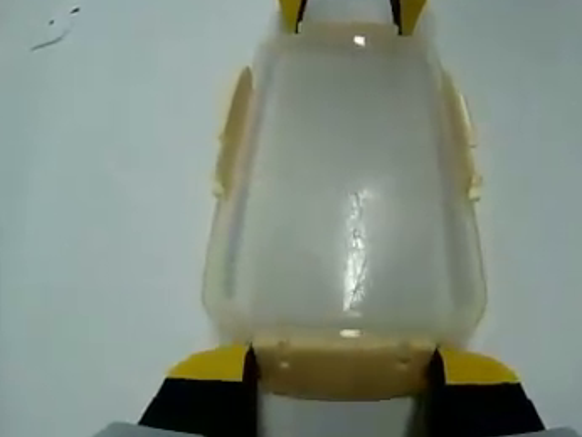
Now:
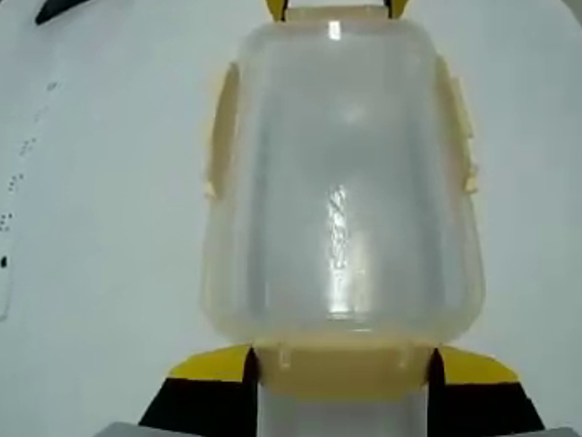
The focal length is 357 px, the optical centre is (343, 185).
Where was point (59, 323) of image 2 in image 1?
[121, 20]
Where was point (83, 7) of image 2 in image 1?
out of view
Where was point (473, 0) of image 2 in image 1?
out of view
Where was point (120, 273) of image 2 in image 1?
out of view
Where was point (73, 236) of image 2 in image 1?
out of view
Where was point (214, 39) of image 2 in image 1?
out of view
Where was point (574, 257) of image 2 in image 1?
[522, 2]
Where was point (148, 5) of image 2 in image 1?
out of view
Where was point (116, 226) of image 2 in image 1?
out of view
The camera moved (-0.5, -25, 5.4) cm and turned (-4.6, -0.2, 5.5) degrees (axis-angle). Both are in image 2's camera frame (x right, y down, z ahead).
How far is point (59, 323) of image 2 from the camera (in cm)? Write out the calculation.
Match in image 1: (121, 20)
Lens distortion: too large to triangulate
Depth ~ 18.5 cm
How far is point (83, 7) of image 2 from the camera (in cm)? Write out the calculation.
Match in image 1: out of view, so can't triangulate
Depth ~ 37.8 cm
